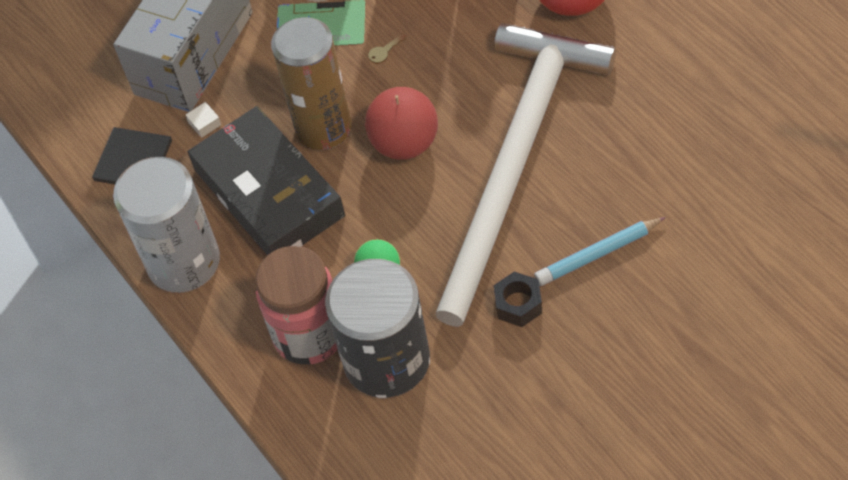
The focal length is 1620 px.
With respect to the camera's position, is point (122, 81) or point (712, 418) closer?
point (712, 418)

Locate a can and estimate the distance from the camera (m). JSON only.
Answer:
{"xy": [312, 83], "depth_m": 1.405}

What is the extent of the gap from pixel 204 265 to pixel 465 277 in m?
0.23

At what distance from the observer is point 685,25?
1.53 m

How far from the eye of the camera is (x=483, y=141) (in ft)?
4.86

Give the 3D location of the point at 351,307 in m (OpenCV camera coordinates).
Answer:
(-0.057, 0.053, 1.276)

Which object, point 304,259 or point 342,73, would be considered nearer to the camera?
point 304,259

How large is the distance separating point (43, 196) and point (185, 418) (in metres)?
0.34

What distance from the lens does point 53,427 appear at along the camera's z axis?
2.08m

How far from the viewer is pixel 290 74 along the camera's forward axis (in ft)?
4.58

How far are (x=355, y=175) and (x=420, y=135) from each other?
0.254ft

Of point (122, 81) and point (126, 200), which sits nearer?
point (126, 200)

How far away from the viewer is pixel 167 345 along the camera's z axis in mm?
2133

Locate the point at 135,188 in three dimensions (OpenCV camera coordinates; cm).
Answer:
(-23.9, -4.3, 134.2)

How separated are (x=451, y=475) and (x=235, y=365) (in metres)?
0.21

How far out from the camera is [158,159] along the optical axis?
1355mm

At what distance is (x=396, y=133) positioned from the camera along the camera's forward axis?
4.706ft

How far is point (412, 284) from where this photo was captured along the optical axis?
4.209ft

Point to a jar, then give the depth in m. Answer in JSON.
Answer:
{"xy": [296, 304], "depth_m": 1.293}
